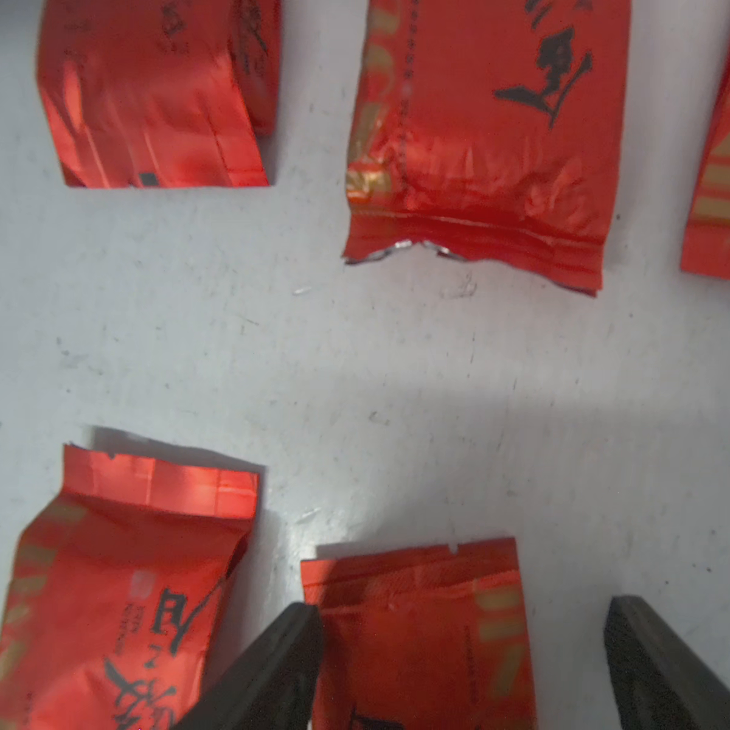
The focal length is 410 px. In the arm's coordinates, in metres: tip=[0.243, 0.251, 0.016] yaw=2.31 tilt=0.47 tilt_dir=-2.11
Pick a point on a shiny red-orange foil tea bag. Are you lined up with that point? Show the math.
Shiny red-orange foil tea bag: at (417, 645)
Going straight down, the gripper lands at: (428, 609)
Error right in the image ≈ -0.002 m
Error up in the image ≈ -0.004 m
Image right, in the arm's axes = (cos(yaw), sin(yaw)) = (cos(2.31), sin(2.31)) = (-0.674, 0.739)
Image up, in the arm's axes = (-sin(yaw), cos(yaw)) = (-0.739, -0.674)
Move = error right · image right + error up · image up = -0.002 · (-0.674, 0.739) + (-0.004) · (-0.739, -0.674) = (0.004, 0.001) m
Target = tip + move = (0.243, 0.251) + (0.004, 0.001) = (0.247, 0.252) m
Length of the move = √(0.004² + 0.001²) = 0.004 m
Lined up (within 0.02 m)? 0.004 < 0.02, so yes
